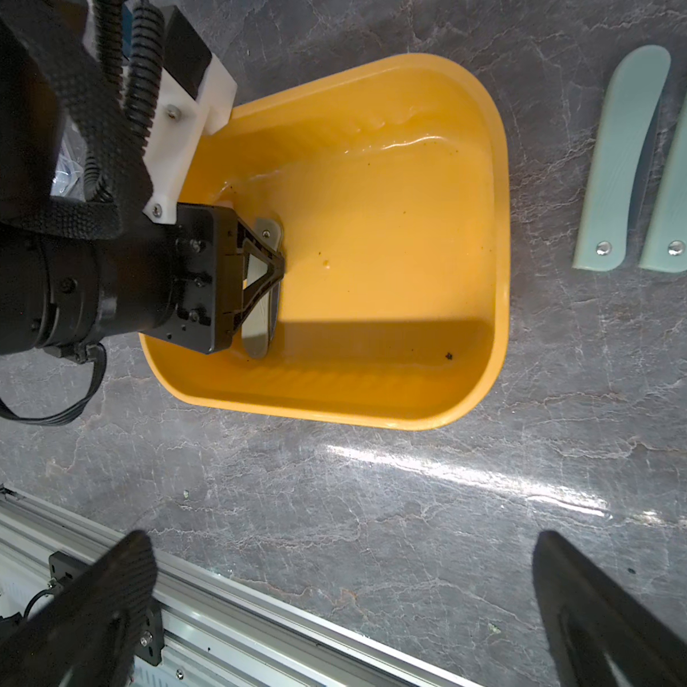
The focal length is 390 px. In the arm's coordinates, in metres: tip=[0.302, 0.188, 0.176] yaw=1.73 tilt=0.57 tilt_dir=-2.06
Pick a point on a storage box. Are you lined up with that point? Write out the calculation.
Storage box: pixel (435, 409)
Where the gripper would land: (437, 421)
Gap right in the image ≈ -0.004 m
Gap up in the image ≈ 0.003 m
Image right, in the arm's axes = (cos(yaw), sin(yaw)) = (cos(1.73), sin(1.73)) = (-0.159, 0.987)
Image up, in the arm's axes = (-sin(yaw), cos(yaw)) = (-0.987, -0.159)
Move = gap right × image right + gap up × image up = -0.004 × (-0.159, 0.987) + 0.003 × (-0.987, -0.159) = (-0.002, -0.004) m
New position = tip + move = (0.302, 0.188) + (-0.002, -0.004) = (0.300, 0.184) m
Distance to move = √((-0.002)² + (-0.004)²) = 0.004 m
Lined up (within 0.02 m)? 0.004 < 0.02, so yes
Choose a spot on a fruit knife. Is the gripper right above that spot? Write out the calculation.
Fruit knife: pixel (257, 343)
Where the gripper would land: (437, 421)
Gap right in the image ≈ -0.154 m
Gap up in the image ≈ 0.015 m
Image right, in the arm's axes = (cos(yaw), sin(yaw)) = (cos(1.73), sin(1.73)) = (-0.159, 0.987)
Image up, in the arm's axes = (-sin(yaw), cos(yaw)) = (-0.987, -0.159)
Move = gap right × image right + gap up × image up = -0.154 × (-0.159, 0.987) + 0.015 × (-0.987, -0.159) = (0.010, -0.154) m
New position = tip + move = (0.302, 0.188) + (0.010, -0.154) = (0.312, 0.034) m
Distance to move = √(0.010² + (-0.154)²) = 0.154 m
Lined up (within 0.02 m)? 0.154 ≥ 0.02, so no
